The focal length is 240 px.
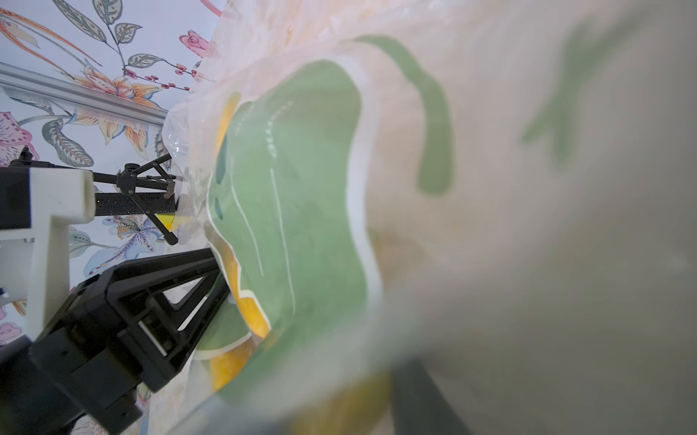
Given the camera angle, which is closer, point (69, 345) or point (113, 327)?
point (69, 345)

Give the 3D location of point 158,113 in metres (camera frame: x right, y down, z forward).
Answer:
(-0.473, -0.231, 0.635)

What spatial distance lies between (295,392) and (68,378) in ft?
0.365

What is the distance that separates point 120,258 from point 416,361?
28.18 inches

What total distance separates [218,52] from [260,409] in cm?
42.3

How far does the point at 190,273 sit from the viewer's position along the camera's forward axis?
164 mm

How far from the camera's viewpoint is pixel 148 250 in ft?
1.941

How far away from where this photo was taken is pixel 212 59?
1.247ft

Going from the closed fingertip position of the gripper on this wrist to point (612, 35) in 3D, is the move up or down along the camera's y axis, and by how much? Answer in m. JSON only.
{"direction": "up", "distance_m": 0.088}

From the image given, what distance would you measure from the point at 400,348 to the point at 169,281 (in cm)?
14.6

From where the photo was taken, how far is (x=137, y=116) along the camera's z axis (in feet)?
2.020

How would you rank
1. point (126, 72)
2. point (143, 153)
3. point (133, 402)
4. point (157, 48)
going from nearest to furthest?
point (133, 402) < point (157, 48) < point (126, 72) < point (143, 153)

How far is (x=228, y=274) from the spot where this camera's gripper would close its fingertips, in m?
0.083

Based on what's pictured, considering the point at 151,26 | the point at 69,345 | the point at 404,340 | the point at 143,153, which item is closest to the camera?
the point at 404,340

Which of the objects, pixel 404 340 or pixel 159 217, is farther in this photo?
pixel 159 217

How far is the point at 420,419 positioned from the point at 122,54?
0.677 metres

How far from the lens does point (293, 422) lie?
0.087 metres

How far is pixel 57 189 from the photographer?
0.434 feet

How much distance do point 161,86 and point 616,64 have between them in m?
0.712

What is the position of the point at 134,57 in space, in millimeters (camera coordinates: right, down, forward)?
(-399, -273, 472)

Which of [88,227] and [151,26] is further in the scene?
[88,227]

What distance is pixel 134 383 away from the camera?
0.131 meters

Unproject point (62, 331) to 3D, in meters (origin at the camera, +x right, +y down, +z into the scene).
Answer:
(-0.127, 0.053, 0.111)

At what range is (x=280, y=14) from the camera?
0.686ft

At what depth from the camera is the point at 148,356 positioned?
0.453 ft

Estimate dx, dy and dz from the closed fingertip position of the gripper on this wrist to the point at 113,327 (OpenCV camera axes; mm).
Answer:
(-125, 11, 38)

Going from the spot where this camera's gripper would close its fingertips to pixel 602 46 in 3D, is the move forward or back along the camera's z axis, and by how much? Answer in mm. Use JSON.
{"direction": "back", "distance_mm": 37}
